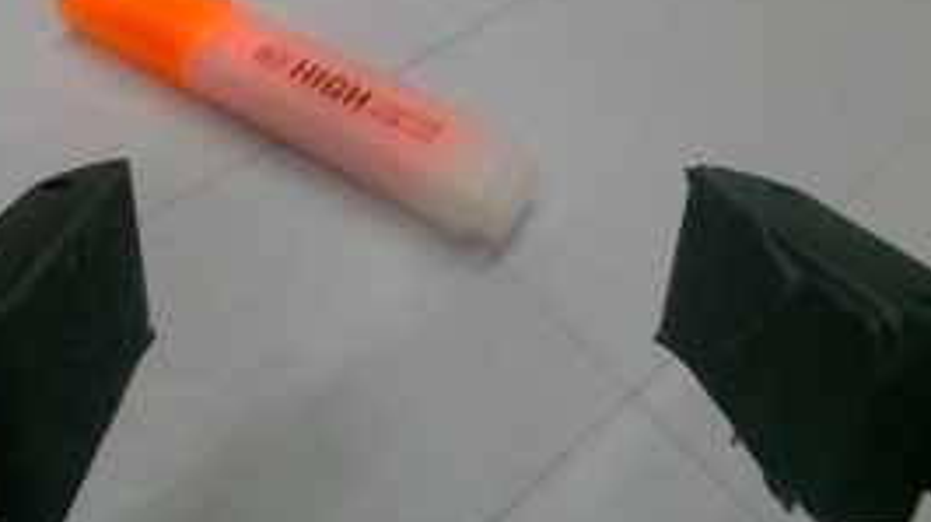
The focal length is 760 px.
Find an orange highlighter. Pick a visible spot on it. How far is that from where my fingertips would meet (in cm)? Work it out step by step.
Where the fingertips would meet: pixel (390, 251), depth ≈ 10.8 cm
Orange highlighter: pixel (295, 89), depth ≈ 16.7 cm
Ahead = object depth − fingertip depth = 16.7 − 10.8 = 5.9 cm
Right of the fingertips ≈ -1.8 cm
Down from the fingertips ≈ -3.8 cm
Total distance = √(ahead² + right² + down²) = √(5.9² + (-1.8)² + (-3.8)²) = 7.2 cm
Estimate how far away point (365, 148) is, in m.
0.162
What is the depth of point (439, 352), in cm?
15.3
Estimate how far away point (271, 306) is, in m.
0.155
